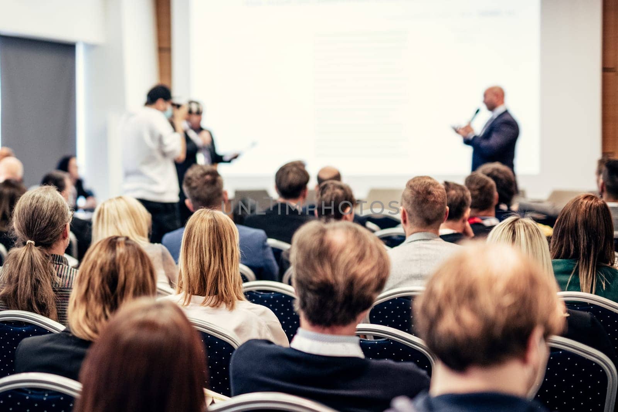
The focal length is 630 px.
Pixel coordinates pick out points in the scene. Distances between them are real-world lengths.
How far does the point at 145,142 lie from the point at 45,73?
275 cm

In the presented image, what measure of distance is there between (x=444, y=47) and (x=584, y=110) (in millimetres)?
1586

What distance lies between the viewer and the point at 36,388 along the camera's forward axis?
4.24 feet

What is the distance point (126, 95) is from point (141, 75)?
0.40 meters

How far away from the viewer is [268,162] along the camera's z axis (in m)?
7.09

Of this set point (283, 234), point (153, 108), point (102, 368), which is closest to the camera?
point (102, 368)

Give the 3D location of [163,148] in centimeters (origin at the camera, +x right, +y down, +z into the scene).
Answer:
(-112, -44, 485)

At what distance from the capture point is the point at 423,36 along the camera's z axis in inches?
263

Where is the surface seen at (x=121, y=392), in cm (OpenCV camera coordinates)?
(-26, 26, 88)

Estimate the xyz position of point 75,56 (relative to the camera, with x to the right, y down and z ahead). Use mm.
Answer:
(-2624, -1684, 7102)

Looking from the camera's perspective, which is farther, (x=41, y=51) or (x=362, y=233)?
(x=41, y=51)

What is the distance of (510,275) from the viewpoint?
2.94 ft

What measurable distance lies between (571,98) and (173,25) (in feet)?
14.5

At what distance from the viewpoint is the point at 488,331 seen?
87cm

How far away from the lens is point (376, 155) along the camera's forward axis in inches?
271

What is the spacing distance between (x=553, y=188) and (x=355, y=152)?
2.12 m

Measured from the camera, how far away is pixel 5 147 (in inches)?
226

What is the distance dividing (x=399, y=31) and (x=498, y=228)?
16.3 ft

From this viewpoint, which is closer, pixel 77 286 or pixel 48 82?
pixel 77 286

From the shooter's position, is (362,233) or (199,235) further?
(199,235)

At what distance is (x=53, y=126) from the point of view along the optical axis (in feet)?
22.7

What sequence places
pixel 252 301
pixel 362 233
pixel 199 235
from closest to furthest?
pixel 362 233 < pixel 199 235 < pixel 252 301

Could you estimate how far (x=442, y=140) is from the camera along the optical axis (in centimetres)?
676
